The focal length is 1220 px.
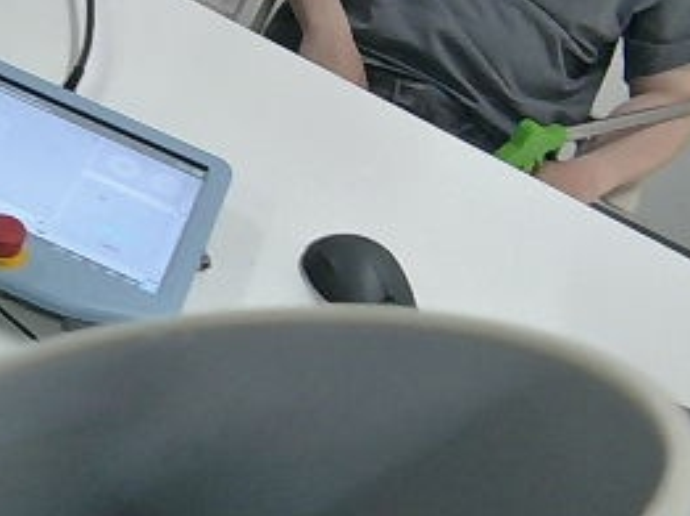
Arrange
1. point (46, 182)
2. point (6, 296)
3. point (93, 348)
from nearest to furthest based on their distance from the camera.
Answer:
point (93, 348) → point (6, 296) → point (46, 182)

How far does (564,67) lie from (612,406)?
5.019 feet

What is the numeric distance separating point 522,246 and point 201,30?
14.12 inches

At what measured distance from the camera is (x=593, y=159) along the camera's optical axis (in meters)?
1.586

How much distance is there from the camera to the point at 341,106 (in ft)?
3.789

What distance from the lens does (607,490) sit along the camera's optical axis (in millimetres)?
130

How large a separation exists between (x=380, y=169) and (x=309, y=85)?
0.122 m

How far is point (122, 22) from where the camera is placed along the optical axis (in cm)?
110.1

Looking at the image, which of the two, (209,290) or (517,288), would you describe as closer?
(209,290)

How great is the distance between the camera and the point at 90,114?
36.15 inches

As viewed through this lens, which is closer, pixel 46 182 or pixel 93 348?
pixel 93 348

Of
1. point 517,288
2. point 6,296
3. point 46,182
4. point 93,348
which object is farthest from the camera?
point 517,288

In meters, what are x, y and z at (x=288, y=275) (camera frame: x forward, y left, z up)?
(0.934, 0.043, -0.013)

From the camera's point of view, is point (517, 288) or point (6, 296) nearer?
point (6, 296)

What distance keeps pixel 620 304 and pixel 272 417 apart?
991mm

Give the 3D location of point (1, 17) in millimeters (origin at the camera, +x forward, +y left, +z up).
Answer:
(1020, 296, 209)

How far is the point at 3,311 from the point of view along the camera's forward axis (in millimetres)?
757

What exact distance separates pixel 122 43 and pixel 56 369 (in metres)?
0.971

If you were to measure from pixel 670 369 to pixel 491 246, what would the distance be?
0.177 m

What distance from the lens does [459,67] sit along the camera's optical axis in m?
1.536

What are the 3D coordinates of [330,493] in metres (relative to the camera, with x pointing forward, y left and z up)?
(0.149, 0.002, -0.028)

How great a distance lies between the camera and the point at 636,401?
0.127 m

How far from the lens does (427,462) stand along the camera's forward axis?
14.4 centimetres
